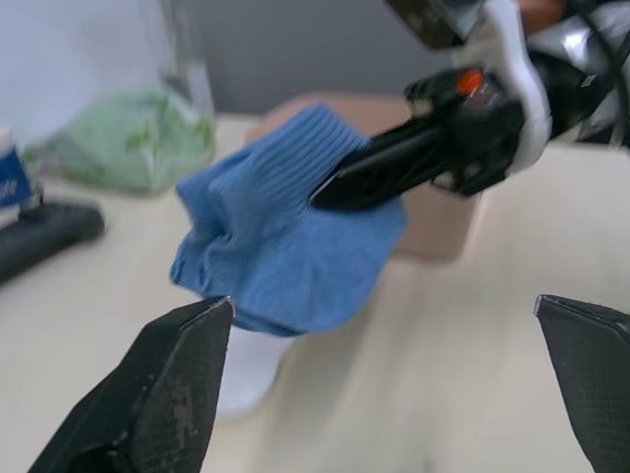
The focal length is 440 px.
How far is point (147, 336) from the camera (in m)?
0.073
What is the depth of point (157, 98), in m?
0.599
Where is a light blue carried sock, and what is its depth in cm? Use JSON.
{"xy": [297, 266], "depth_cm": 20.9}
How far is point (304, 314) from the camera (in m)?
0.207
